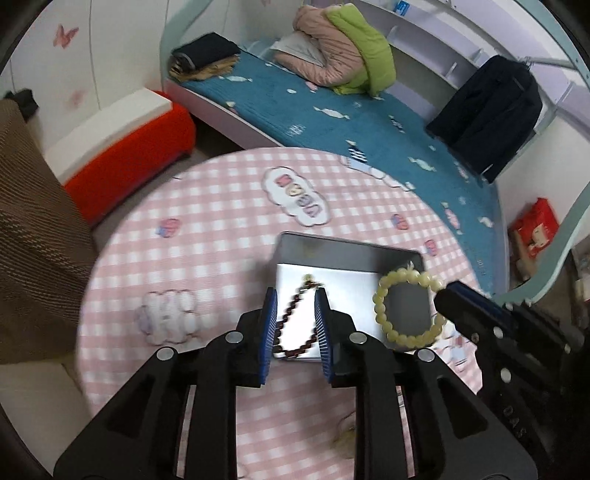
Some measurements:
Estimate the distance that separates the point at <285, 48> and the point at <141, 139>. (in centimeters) 91.1 centimeters
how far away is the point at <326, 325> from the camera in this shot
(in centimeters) 9.0 centimeters
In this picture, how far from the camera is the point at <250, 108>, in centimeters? 78.2 centimeters
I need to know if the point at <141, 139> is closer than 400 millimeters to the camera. nope
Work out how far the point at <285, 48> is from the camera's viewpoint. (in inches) 37.5 inches
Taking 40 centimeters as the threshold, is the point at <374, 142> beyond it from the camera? yep
